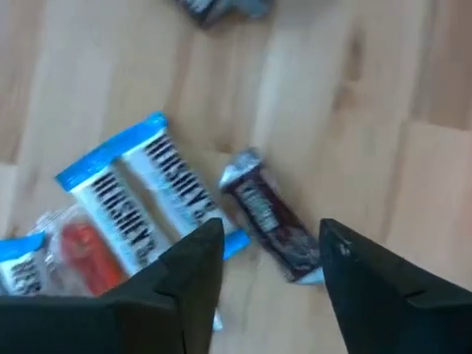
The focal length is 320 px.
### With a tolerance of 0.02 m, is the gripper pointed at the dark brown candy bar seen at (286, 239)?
No

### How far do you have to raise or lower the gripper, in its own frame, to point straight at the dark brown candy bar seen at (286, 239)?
Down 0.038 m

